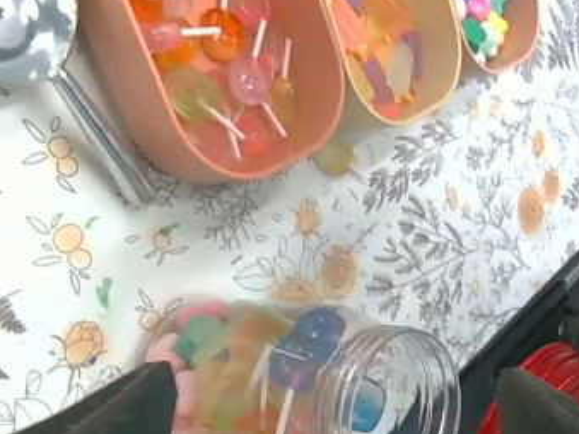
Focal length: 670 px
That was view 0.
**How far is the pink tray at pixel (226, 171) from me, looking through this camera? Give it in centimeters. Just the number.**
28.3

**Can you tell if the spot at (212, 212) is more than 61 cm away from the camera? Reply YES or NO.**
NO

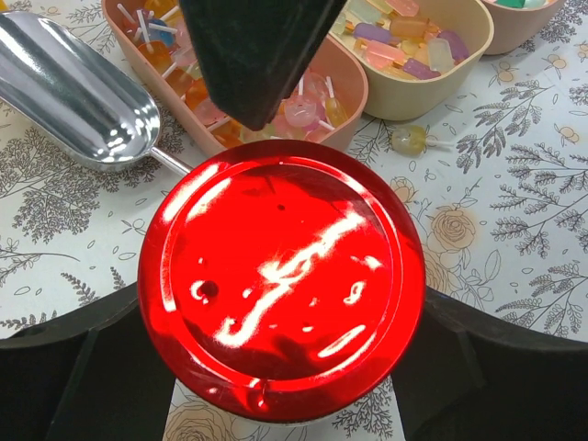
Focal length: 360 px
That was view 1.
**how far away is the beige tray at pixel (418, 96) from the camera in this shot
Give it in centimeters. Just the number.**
22.1

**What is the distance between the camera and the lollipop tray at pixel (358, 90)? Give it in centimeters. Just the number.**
21.9

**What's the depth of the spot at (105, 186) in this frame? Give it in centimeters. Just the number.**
22.8

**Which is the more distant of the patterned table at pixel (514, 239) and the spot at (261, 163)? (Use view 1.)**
patterned table at pixel (514, 239)

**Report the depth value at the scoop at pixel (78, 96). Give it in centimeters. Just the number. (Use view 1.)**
21.2

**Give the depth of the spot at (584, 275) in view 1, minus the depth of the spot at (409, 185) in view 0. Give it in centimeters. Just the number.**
-21.4

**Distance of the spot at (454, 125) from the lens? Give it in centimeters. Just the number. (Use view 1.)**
25.2

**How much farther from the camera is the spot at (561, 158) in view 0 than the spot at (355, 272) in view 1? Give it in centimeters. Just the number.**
48.6

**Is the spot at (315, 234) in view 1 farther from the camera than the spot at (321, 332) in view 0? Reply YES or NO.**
NO

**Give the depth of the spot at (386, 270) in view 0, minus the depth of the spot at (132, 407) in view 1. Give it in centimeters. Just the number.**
32.0

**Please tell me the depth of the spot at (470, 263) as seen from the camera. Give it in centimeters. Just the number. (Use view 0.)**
47.0

